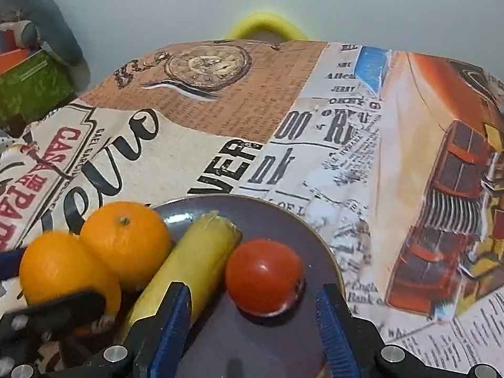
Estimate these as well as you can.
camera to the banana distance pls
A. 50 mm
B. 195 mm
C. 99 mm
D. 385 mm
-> B. 195 mm
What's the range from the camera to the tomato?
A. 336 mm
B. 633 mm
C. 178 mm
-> C. 178 mm
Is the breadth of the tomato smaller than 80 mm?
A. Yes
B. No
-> A. Yes
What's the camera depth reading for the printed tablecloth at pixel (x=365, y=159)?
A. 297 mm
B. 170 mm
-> A. 297 mm
